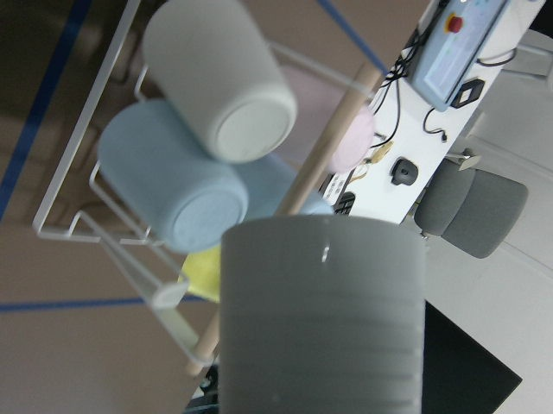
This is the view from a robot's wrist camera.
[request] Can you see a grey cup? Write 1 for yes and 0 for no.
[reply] 1
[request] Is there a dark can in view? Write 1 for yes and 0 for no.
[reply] 0
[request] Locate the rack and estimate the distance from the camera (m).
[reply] [69, 198], 0.344 metres
